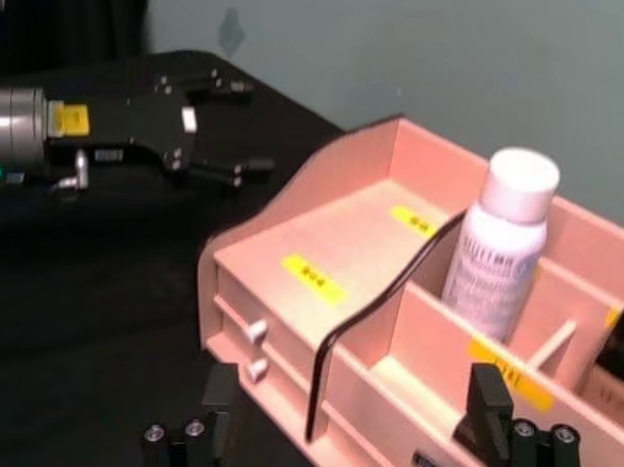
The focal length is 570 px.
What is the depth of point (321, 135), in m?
0.733
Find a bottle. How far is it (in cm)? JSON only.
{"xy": [504, 231], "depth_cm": 29.3}
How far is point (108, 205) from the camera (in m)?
0.550
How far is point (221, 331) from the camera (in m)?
0.420
